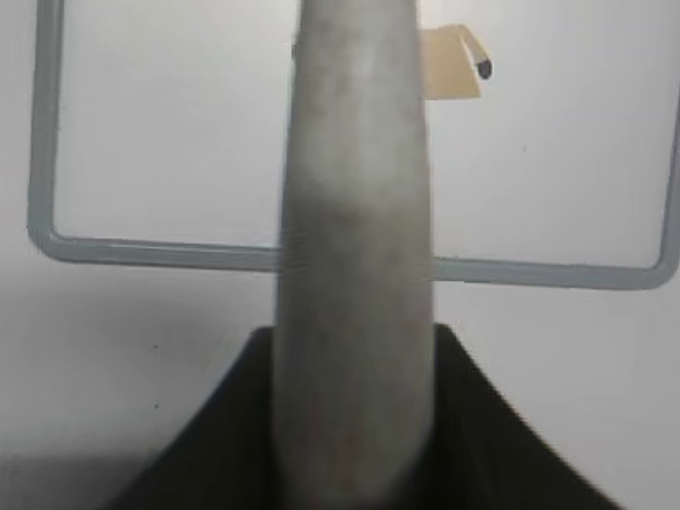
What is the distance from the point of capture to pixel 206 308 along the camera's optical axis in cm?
28.1

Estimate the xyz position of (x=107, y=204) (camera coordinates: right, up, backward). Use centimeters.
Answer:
(-7.6, 1.7, -26.8)

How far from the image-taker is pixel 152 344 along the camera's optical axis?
281 mm

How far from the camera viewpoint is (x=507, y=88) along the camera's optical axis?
0.899ft

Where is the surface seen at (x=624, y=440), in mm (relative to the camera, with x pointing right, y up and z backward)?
(106, -69, -302)

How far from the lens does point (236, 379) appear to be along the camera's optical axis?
101 millimetres

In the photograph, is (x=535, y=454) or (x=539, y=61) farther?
(x=539, y=61)

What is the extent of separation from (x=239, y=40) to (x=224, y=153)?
0.038 m

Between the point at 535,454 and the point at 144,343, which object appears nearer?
the point at 535,454

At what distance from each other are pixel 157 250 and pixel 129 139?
1.50 inches

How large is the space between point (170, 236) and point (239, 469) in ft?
0.646

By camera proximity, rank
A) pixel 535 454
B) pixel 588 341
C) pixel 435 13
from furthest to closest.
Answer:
1. pixel 588 341
2. pixel 435 13
3. pixel 535 454

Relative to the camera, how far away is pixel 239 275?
0.922 ft

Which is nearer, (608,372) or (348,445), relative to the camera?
(348,445)

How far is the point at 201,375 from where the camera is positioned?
0.933 ft

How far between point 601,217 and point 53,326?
193 millimetres

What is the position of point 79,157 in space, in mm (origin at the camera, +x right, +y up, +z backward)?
(-85, 32, -266)

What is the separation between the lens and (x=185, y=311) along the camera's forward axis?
0.281 m

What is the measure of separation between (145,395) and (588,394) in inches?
6.27

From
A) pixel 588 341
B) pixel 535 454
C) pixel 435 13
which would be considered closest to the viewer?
pixel 535 454

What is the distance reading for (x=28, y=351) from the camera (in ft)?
0.911

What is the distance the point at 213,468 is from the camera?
0.082 meters

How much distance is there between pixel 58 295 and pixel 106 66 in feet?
0.256
